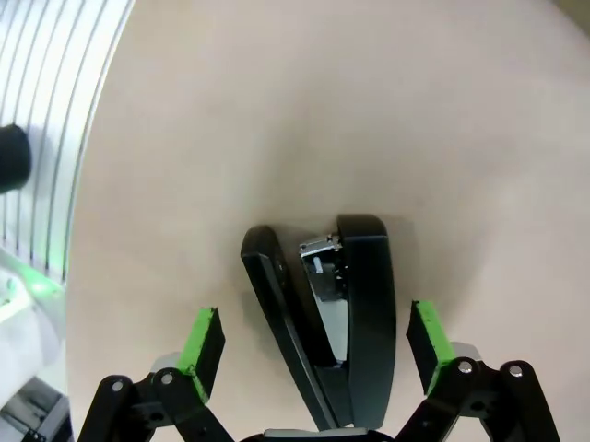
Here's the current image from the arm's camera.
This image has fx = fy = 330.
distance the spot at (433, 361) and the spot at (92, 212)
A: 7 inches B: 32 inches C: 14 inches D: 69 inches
A: 7 inches
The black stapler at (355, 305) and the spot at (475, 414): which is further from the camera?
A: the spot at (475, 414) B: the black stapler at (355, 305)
B: the black stapler at (355, 305)
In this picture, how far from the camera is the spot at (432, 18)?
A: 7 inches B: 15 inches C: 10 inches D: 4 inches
D: 4 inches
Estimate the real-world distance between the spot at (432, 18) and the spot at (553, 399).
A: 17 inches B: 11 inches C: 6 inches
B: 11 inches
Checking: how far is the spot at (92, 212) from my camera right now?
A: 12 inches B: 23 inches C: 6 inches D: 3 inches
C: 6 inches
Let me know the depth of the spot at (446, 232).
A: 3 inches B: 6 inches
B: 6 inches
